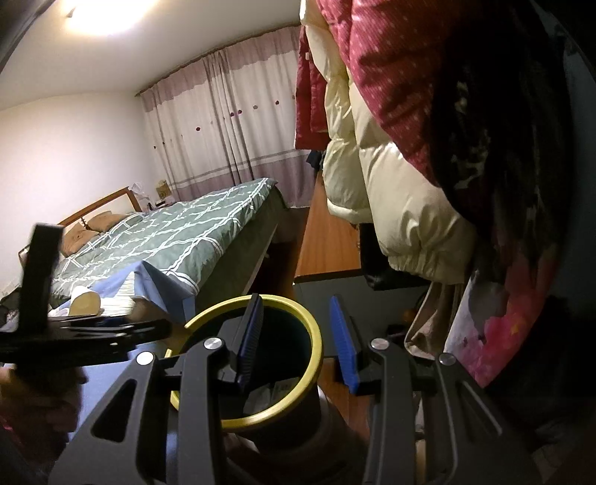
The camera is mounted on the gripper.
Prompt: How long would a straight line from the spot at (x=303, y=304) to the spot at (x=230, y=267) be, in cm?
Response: 60.3 centimetres

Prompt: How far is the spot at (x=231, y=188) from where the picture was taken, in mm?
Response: 2144 millimetres

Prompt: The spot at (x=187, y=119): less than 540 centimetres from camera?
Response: yes

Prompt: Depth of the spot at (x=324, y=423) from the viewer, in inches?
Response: 14.4 inches

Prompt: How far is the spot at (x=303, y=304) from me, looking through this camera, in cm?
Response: 65.5 centimetres

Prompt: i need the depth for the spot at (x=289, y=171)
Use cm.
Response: 278.7 centimetres

